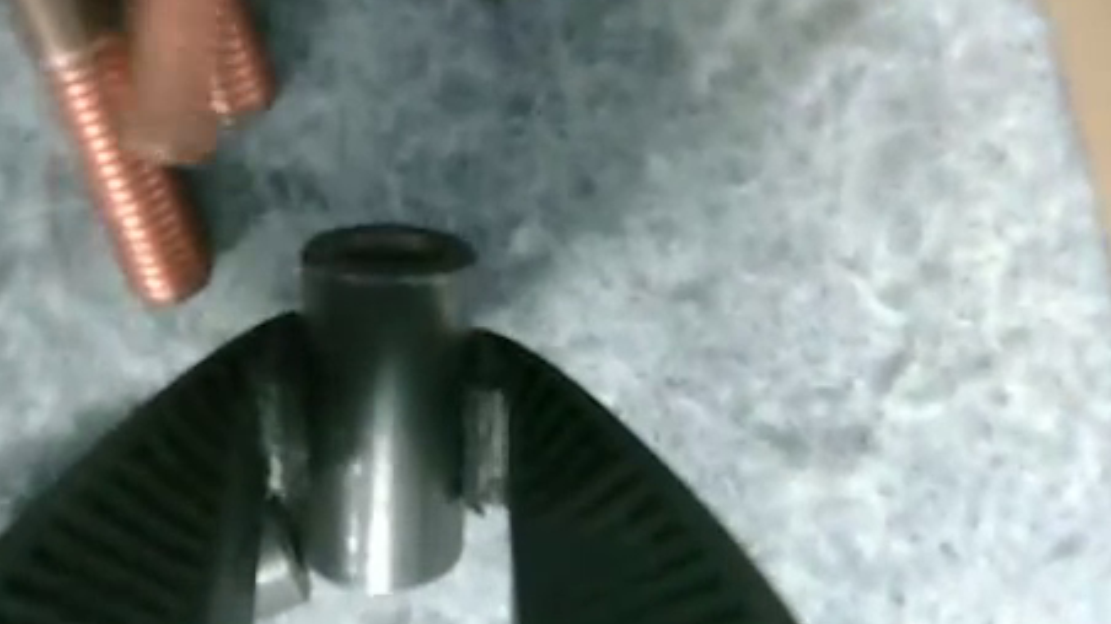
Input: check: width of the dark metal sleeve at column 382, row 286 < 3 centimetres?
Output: Yes
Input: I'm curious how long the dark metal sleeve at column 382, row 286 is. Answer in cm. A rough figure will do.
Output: ~4 centimetres
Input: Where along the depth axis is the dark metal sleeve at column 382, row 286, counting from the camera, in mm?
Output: ~108 millimetres
